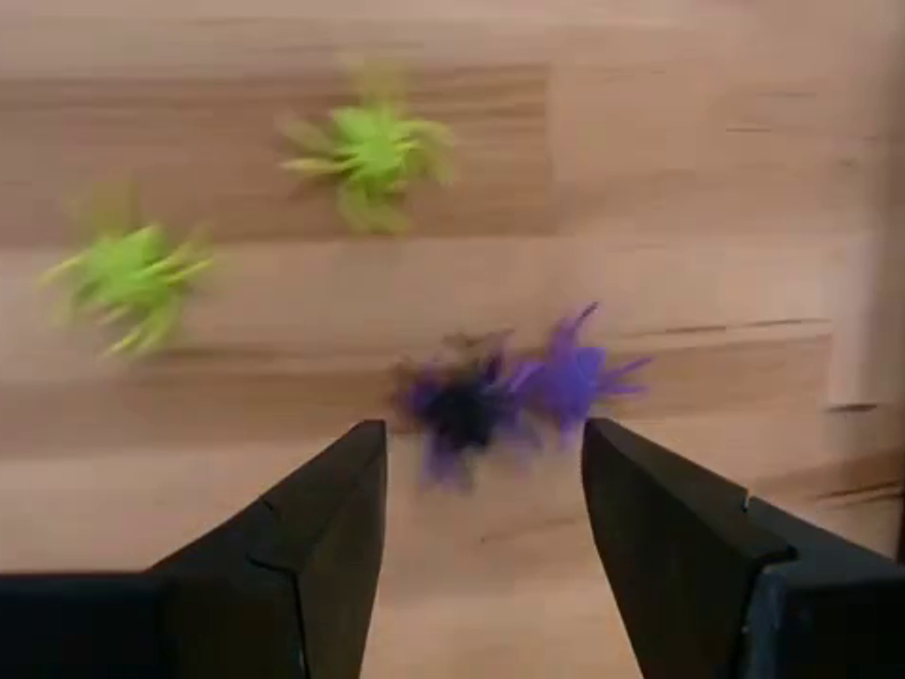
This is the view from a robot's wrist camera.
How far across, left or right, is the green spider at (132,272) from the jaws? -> 7.3cm left.
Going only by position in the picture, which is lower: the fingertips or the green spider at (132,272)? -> In the picture, the fingertips appear lower than the green spider at (132,272).
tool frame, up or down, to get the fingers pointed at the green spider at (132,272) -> The gripper should go up.
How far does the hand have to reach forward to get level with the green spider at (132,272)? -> It's 2.7cm.
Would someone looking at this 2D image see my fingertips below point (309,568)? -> No.
